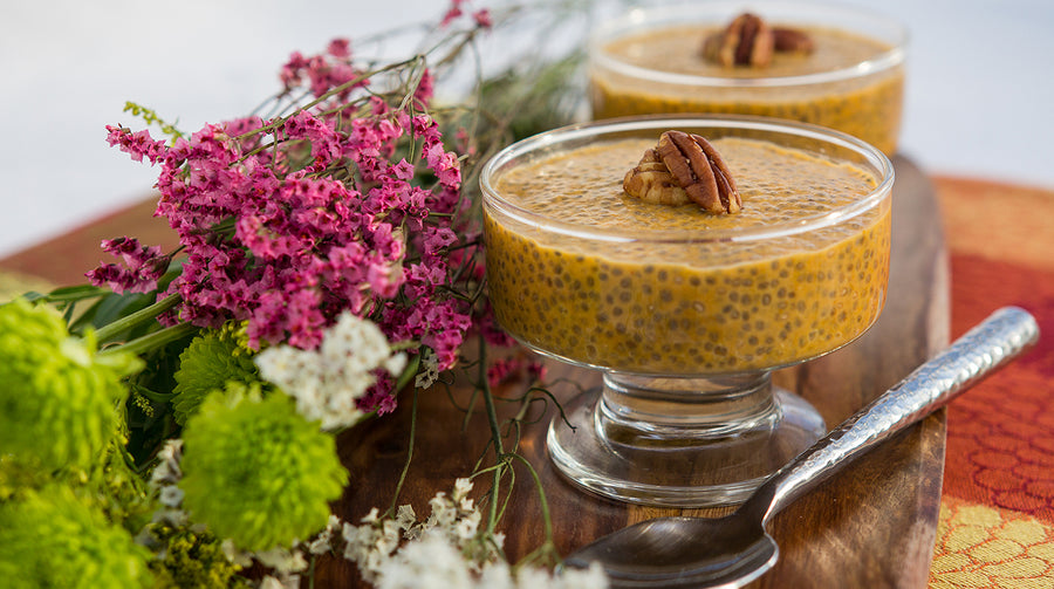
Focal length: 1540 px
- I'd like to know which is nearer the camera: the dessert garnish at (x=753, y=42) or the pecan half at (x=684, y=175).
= pecan half
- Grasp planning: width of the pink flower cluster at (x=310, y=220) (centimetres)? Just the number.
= 8.3
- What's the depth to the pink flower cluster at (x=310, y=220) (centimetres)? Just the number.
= 33.9
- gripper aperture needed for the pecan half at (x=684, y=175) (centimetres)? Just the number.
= 1.7
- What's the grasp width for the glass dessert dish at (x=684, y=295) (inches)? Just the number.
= 3.9
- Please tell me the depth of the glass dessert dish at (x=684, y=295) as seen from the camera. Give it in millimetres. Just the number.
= 337
